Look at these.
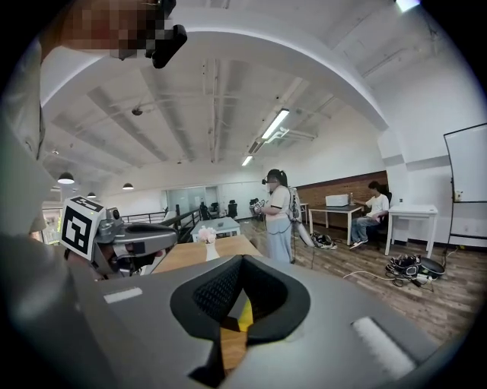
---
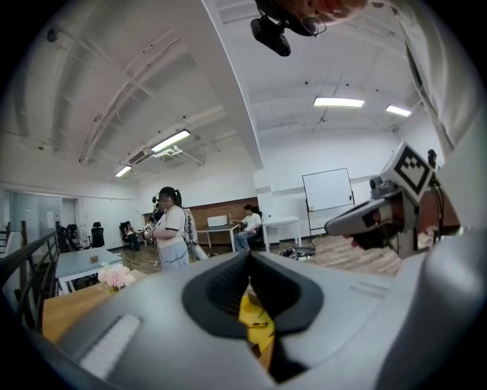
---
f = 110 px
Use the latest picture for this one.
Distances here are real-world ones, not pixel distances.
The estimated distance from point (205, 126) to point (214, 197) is 2.04 m.
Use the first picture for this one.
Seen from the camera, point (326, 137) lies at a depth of 2.54 m.
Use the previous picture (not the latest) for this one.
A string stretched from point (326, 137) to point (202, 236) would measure 3.68 m.
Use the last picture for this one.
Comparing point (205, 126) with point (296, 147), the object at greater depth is point (296, 147).
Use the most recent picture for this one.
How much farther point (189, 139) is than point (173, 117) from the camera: 0.70 m.
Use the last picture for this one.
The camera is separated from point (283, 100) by 2.04 m.
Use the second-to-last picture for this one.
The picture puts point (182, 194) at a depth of 5.56 m.
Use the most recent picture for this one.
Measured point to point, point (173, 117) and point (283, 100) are 2.54 m apart.
